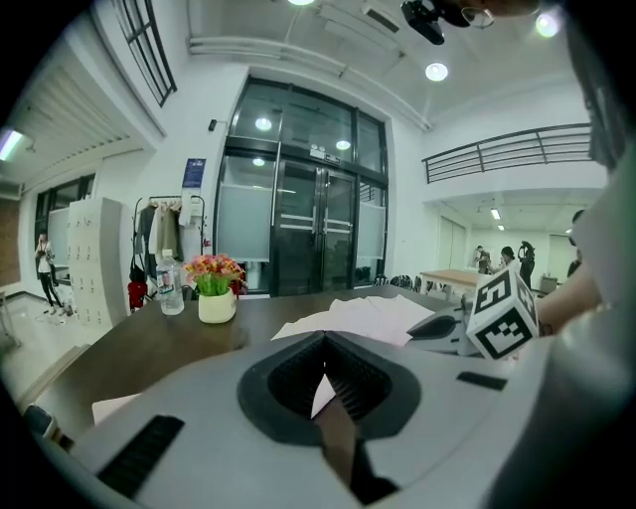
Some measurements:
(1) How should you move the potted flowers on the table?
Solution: Grip the pot around its sides and keep it upright, without squeezing the blooms.
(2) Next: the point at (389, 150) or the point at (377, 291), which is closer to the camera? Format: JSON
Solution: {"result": "point at (377, 291)"}
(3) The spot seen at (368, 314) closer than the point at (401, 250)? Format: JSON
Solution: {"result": true}
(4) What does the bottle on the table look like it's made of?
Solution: Clear plastic
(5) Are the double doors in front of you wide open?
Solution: No, they're closed.
